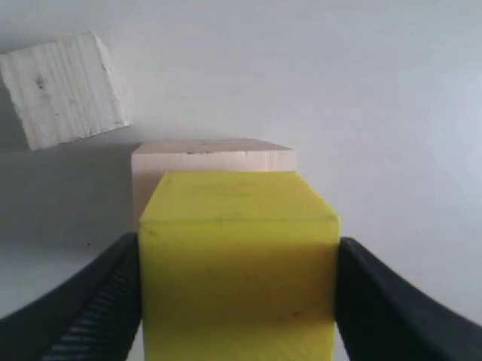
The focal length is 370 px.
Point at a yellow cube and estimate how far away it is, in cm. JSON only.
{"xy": [238, 246], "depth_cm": 10.6}
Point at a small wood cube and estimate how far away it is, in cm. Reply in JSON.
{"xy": [62, 83], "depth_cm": 18.7}
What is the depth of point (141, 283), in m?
0.11
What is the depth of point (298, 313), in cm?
7.4
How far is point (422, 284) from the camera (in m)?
0.30
